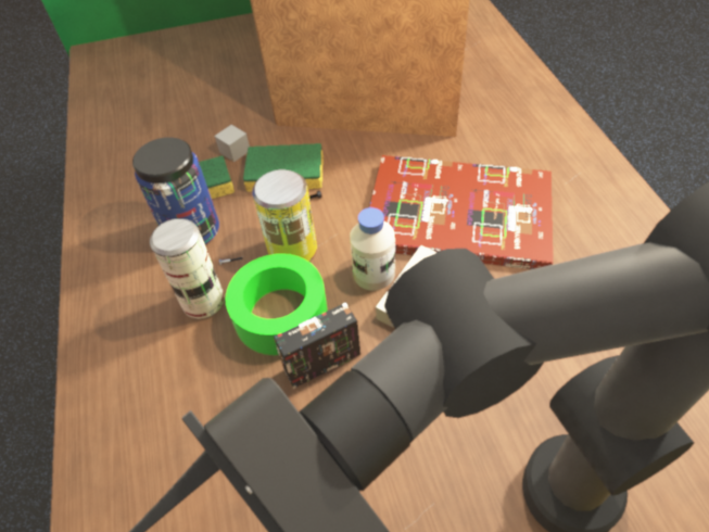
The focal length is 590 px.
From where the picture was taken, the bottle at [372, 251] is about 27.5 inches away.
The vector from the can at [188, 267] to the jar at [175, 185] has a length of 4.7 inches.
Seen from the camera, the can at [188, 267] lies at a depth of 26.3 inches.
